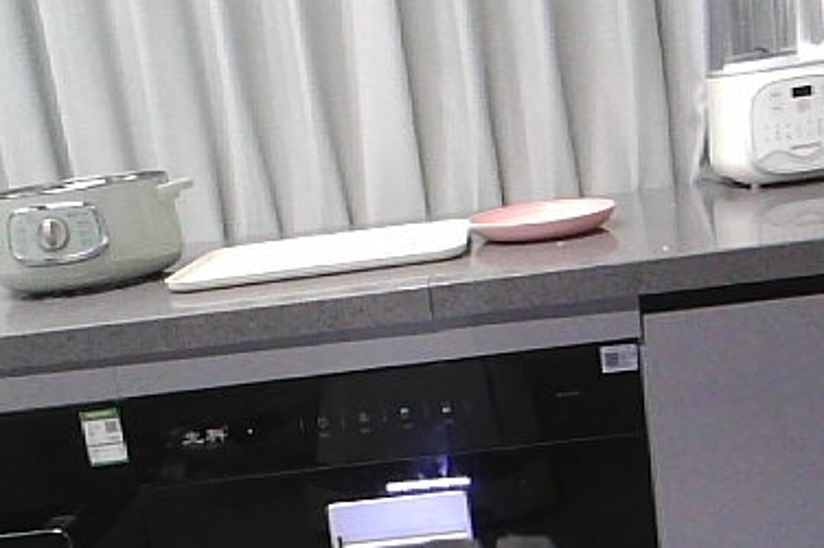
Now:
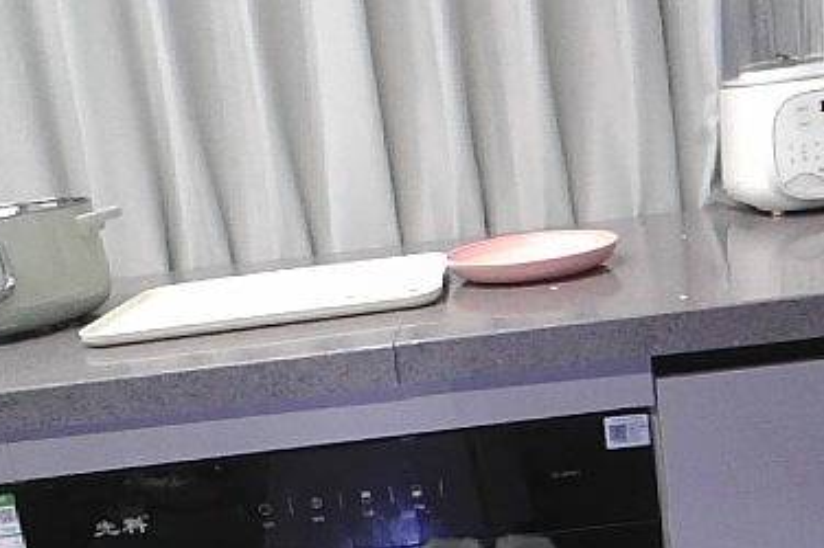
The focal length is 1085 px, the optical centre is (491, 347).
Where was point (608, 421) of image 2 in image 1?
[603, 350]
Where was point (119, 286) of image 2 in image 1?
[188, 246]
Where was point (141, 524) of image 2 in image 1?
[221, 434]
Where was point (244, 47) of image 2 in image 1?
[292, 42]
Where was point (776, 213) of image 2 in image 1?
[754, 186]
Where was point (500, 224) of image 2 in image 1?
[515, 195]
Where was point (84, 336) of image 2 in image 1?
[169, 283]
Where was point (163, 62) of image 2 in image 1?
[221, 55]
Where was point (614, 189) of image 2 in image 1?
[616, 166]
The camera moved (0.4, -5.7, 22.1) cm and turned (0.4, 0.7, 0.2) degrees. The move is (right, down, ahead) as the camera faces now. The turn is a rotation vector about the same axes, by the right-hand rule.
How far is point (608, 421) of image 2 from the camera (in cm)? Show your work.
In image 1: (603, 350)
Lens distortion: small
Corrected for the turn = (603, 350) rotated by (-0.4, -0.7, -0.2) degrees = (590, 357)
Parallax in y = 357 - 421 = -64 px
Pixels from centre = 357 - 347 = 10 px
Depth = (focal length * move down - pixels from centre * move ahead) / parallax = (1085 * (-5.7) - 10 * 22.1) / (-64) = (-6184.5 - 221) / (-64) = -6405.5 / (-64) = 100.1 cm
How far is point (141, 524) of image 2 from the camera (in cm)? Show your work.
In image 1: (221, 434)
Lens distortion: small
Corrected for the turn = (221, 434) rotated by (-0.4, -0.7, -0.2) degrees = (207, 443)
Parallax in y = 443 - 524 = -81 px
Pixels from centre = 443 - 347 = 96 px
Depth = (focal length * move down - pixels from centre * move ahead) / parallax = (1085 * (-5.7) - 96 * 22.1) / (-81) = (-6184.5 - 2121.6) / (-81) = -8306.1 / (-81) = 102.5 cm
